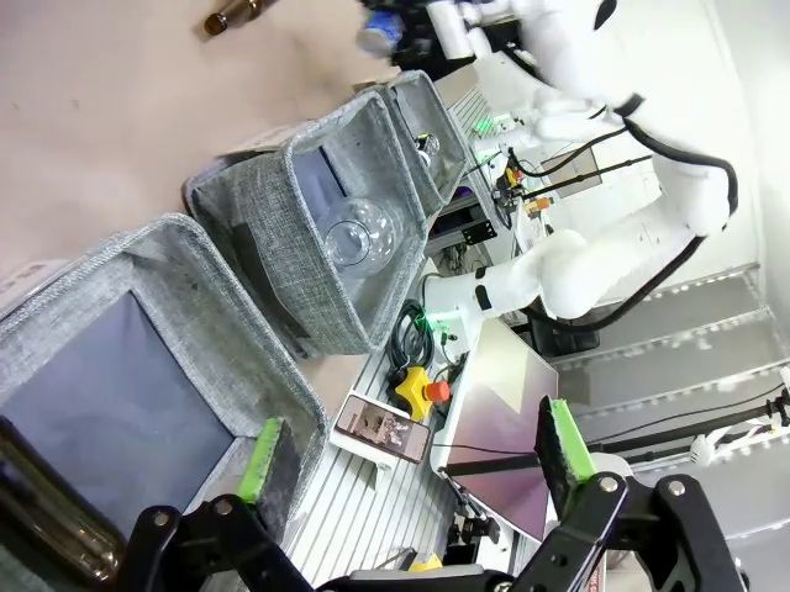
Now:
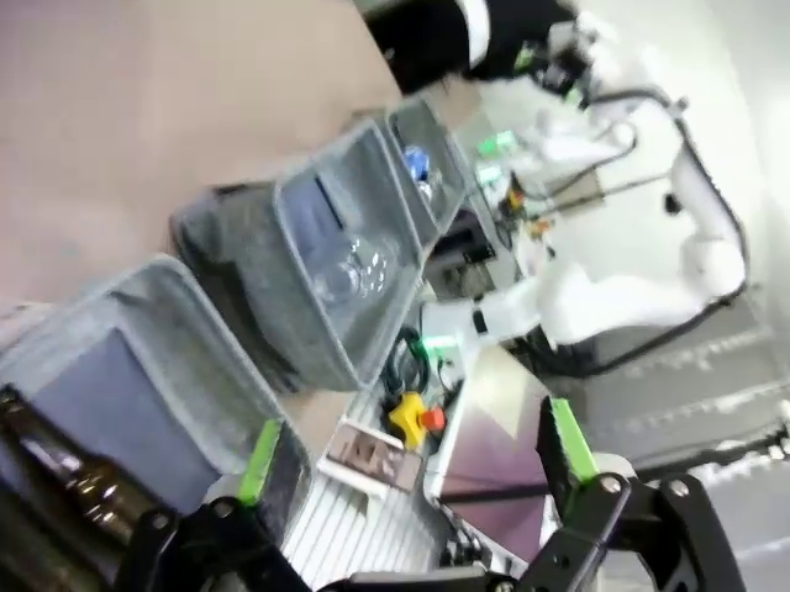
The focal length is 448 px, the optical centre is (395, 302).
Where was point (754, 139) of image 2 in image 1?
[750, 118]
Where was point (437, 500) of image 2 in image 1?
[444, 471]
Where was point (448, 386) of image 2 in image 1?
[452, 360]
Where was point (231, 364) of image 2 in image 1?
[246, 323]
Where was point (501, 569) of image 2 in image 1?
[508, 547]
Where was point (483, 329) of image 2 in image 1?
[485, 304]
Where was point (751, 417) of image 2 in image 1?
[750, 390]
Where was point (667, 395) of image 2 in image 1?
[666, 372]
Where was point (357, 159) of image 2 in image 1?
[361, 129]
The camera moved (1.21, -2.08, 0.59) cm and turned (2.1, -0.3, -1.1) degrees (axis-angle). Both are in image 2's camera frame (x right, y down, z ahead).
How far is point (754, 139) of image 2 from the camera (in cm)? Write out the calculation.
Same point in image 1: (750, 118)
Lens distortion: too large to triangulate
Depth by eye ≈ 222.3 cm
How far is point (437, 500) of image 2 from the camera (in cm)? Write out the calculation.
Same point in image 1: (444, 471)
Lens distortion: too large to triangulate
Depth by eye ≈ 71.8 cm
